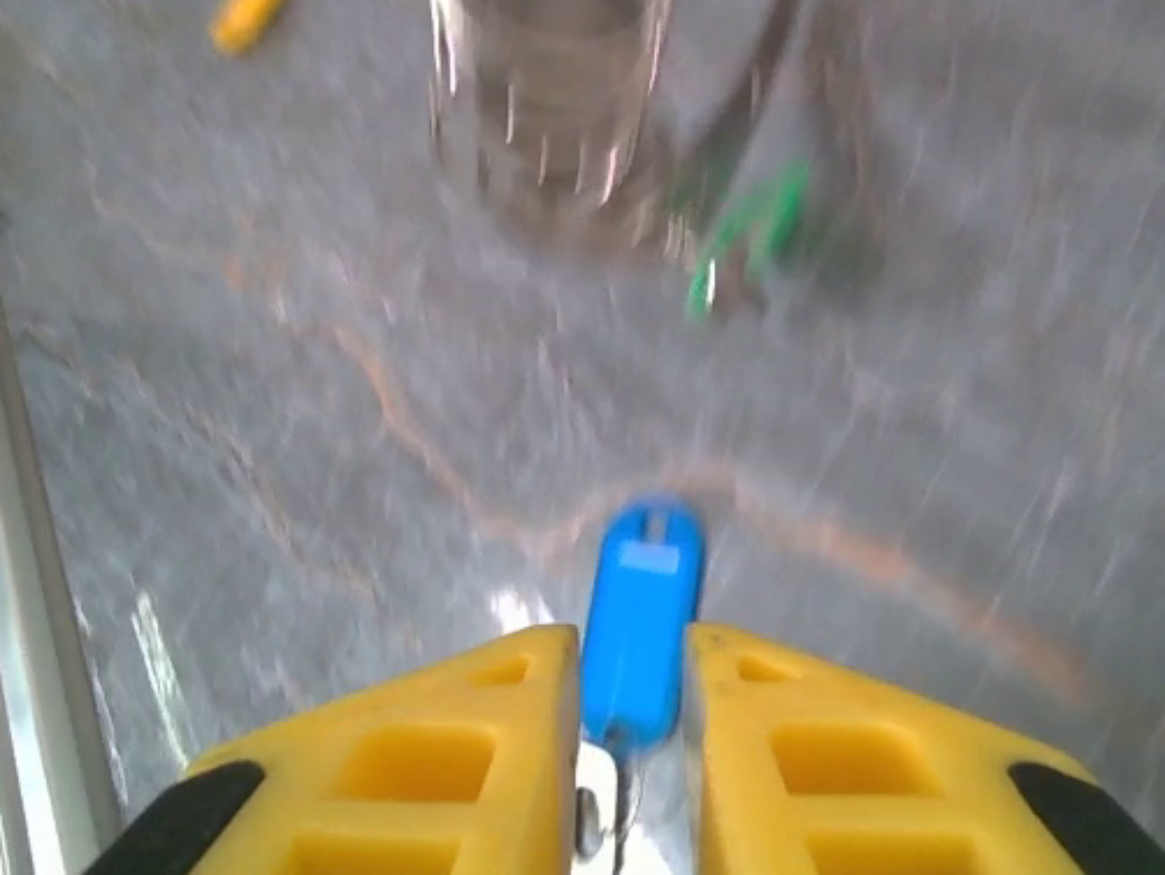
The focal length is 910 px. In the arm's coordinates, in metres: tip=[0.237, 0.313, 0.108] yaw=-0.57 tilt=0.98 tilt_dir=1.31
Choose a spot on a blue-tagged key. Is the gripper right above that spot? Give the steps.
Blue-tagged key: at (650, 569)
Where the gripper would land: (824, 712)
Error right in the picture: about -0.031 m
Error up in the picture: about 0.026 m
Picture right, in the arm's axes = (cos(yaw), sin(yaw)) = (cos(-0.57), sin(-0.57)) = (0.842, -0.540)
Picture up, in the arm's axes = (-sin(yaw), cos(yaw)) = (0.540, 0.842)
Move = error right * picture right + error up * picture up = -0.031 * (0.842, -0.540) + 0.026 * (0.540, 0.842) = (-0.012, 0.039) m
New position = tip + move = (0.237, 0.313) + (-0.012, 0.039) = (0.225, 0.352) m
Length of the move = sqrt((-0.012)^2 + 0.039^2) = 0.041 m
Lined up (within 0.02 m)? 0.041 >= 0.02, so no
